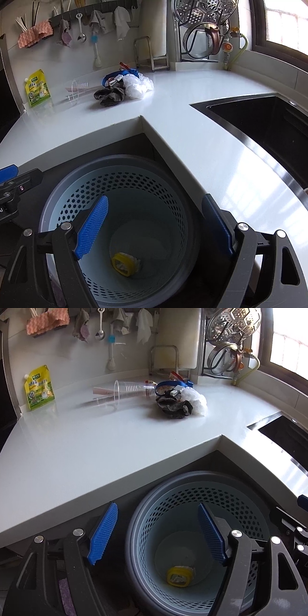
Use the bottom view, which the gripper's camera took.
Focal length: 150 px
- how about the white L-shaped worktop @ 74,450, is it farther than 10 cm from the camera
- Yes.
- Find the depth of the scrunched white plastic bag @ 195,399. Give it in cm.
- About 28.7 cm.
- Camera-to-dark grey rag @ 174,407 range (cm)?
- About 27.4 cm.
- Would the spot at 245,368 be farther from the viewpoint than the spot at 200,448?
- Yes.
